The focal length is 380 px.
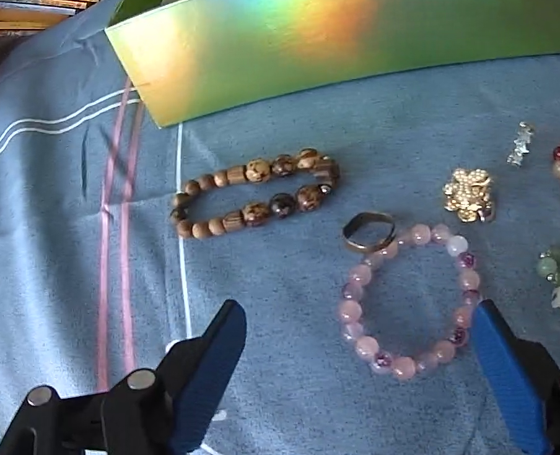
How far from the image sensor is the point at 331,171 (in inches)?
6.28

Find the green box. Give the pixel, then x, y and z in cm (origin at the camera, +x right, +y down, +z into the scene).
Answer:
(357, 17), at (3.3, -10.0, 15.9)

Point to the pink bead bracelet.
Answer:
(406,301)

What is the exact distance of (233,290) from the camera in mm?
151

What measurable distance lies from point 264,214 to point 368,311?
5.8 centimetres

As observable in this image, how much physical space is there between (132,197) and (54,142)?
109 mm

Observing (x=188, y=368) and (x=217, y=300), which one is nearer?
(x=188, y=368)

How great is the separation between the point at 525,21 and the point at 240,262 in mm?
198

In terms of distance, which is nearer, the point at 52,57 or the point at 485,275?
the point at 485,275

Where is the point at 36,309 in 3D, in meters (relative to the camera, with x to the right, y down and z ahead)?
(-0.133, 0.045, 0.171)

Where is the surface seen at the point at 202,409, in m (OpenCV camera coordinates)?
(-0.020, 0.043, 0.082)

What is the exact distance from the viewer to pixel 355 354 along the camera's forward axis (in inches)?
5.10

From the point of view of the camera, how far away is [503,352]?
8.0 centimetres

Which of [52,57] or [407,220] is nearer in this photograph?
[407,220]

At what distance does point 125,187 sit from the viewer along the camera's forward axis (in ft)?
0.643

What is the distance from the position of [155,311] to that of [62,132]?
0.558 ft

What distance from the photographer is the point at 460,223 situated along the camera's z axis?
14.3 cm

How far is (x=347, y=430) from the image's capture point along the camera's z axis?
0.117m

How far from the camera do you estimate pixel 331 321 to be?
0.138 m
